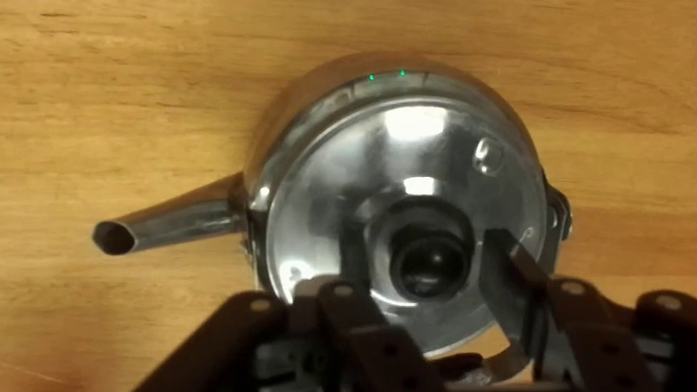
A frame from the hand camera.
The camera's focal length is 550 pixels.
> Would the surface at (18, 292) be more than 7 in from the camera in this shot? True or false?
True
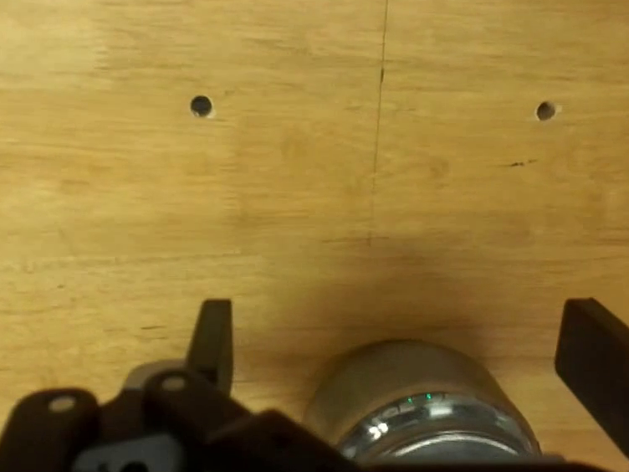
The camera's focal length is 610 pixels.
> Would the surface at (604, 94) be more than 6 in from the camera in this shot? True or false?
True
